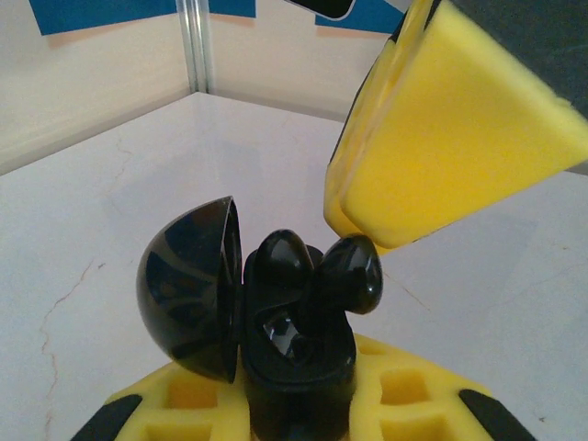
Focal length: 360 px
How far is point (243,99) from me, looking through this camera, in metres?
Approximately 0.711m

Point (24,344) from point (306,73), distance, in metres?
Approximately 0.549m

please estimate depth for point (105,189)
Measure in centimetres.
Approximately 40.5cm

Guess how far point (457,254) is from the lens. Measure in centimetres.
Approximately 33.5cm

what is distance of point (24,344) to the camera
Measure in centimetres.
Approximately 24.6cm

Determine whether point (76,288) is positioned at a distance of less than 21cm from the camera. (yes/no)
No

